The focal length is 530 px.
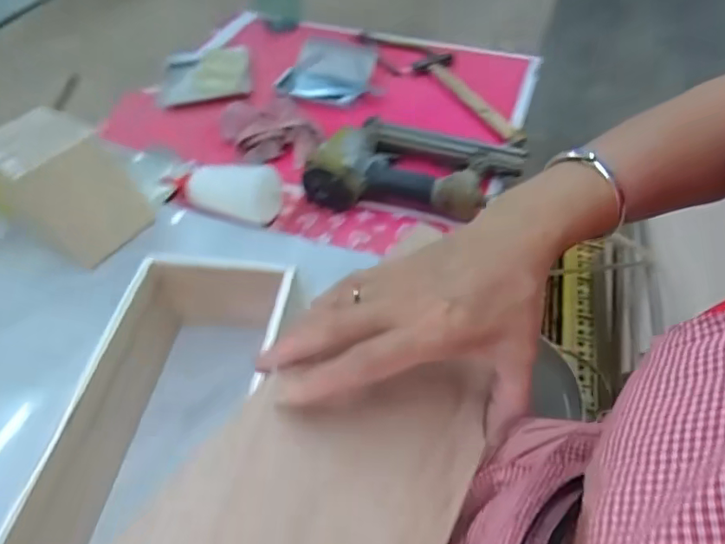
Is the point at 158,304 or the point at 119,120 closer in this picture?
the point at 158,304

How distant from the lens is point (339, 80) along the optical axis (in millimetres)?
804

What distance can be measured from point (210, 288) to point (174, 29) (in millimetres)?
1431

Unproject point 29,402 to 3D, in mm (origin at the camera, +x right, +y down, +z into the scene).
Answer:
(-274, 106, 480)

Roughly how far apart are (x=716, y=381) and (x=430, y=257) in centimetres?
16.7

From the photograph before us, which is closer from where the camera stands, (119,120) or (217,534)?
(217,534)

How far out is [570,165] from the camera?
0.33 metres

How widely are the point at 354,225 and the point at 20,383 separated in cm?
33.8

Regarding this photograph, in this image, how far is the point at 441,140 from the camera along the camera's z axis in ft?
2.13

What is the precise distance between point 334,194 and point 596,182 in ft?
1.09

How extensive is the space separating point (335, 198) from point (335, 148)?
5.6 centimetres

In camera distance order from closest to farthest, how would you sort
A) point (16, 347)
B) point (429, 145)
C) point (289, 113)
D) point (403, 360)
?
point (403, 360) < point (16, 347) < point (429, 145) < point (289, 113)

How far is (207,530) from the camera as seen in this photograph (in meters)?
0.25

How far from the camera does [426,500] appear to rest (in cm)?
29.0

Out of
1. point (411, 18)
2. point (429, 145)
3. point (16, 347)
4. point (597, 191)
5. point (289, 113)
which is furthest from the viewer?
point (411, 18)

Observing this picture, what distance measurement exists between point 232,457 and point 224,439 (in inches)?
0.40

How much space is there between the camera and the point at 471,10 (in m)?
1.35

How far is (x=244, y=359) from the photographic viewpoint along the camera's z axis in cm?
50.0

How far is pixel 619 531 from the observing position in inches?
8.37

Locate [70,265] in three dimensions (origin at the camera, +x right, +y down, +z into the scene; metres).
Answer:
(-0.286, -0.009, 0.559)

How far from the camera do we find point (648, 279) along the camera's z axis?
0.67 meters

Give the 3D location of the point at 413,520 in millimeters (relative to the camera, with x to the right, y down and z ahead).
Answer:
(27, 125, 280)

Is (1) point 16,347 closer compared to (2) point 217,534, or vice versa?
(2) point 217,534
